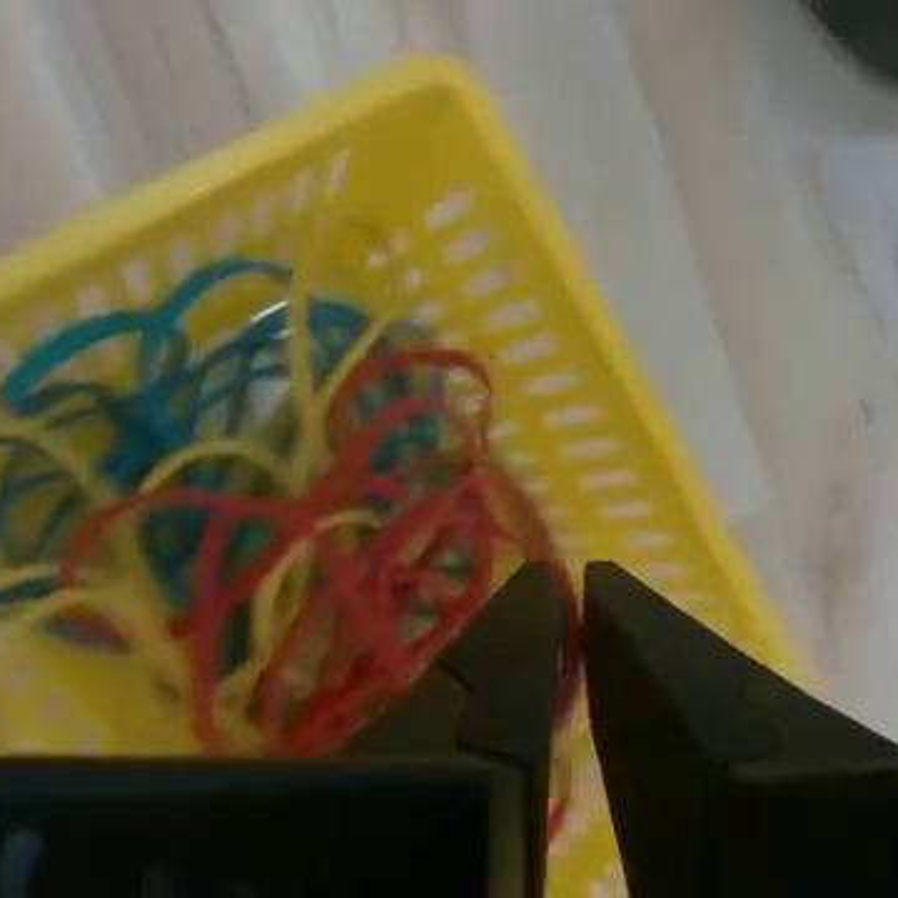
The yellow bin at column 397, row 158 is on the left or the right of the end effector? Left.
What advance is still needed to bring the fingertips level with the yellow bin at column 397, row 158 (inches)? 1.8 inches.
